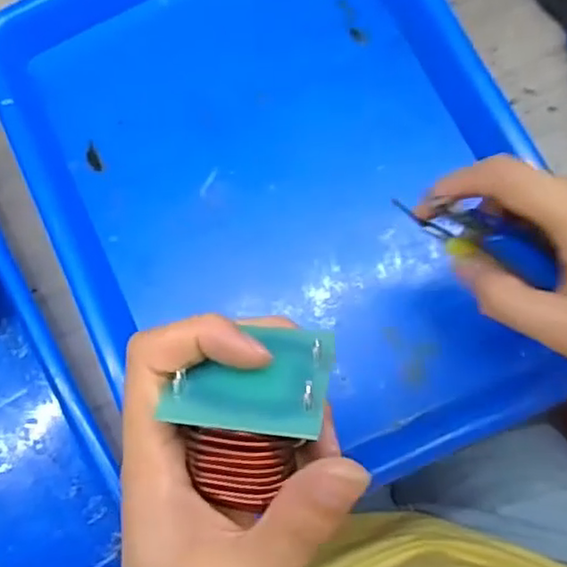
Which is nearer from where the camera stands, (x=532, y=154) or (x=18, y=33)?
(x=532, y=154)

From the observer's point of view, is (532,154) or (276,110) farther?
(276,110)

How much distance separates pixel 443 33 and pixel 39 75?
23.4 centimetres

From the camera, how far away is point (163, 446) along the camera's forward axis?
0.186 m

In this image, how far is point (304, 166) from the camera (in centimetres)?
37.8

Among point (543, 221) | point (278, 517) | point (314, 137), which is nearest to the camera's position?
point (278, 517)

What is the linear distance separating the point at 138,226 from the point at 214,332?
8.10 inches

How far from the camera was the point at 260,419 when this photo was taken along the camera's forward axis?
178 millimetres

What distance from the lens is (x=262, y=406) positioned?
0.181 m

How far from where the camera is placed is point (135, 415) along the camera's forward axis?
0.612 ft

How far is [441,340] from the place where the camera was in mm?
346

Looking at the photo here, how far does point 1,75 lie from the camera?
0.378 meters

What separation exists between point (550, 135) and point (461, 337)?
0.129m

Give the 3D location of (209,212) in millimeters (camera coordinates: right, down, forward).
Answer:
(-44, -42, 379)

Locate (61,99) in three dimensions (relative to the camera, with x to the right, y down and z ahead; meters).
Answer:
(-0.134, -0.111, 0.387)

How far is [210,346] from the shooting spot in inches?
7.31

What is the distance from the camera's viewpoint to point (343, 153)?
0.375 m

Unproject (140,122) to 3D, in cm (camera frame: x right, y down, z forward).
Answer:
(-8.7, -9.7, 39.1)

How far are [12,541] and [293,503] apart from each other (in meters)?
0.248

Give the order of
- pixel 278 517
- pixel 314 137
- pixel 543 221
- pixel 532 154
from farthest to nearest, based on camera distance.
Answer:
1. pixel 314 137
2. pixel 532 154
3. pixel 543 221
4. pixel 278 517

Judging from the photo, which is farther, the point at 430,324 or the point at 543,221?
the point at 430,324

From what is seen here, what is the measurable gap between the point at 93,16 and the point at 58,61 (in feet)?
0.112

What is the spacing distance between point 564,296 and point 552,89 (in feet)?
0.605
